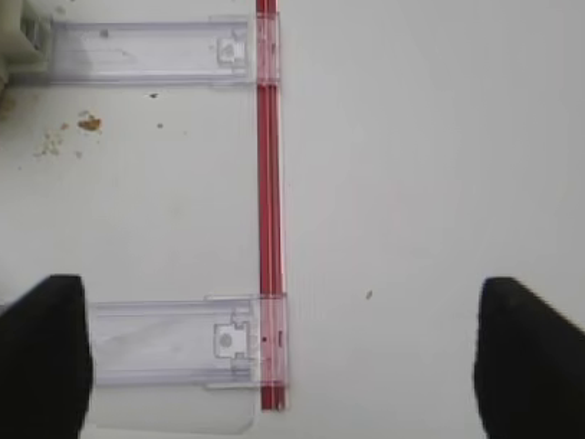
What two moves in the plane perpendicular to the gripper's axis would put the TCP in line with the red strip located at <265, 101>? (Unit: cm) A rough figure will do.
Left by 1 cm and down by 4 cm.

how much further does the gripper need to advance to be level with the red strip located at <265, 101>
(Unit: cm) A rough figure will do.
Approx. 23 cm.

